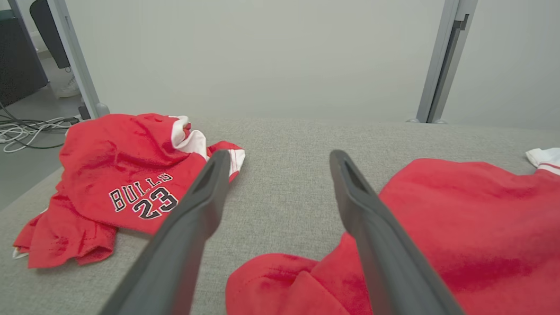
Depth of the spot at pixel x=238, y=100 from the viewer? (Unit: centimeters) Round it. 75 centimeters
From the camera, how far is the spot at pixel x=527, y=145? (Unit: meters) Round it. 0.33 meters
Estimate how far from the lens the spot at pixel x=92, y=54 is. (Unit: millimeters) 756 millimeters
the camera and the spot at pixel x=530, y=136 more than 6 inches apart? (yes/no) yes
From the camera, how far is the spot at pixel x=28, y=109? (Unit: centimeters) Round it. 146 centimeters
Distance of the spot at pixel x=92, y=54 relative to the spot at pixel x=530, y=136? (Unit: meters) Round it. 1.05 meters
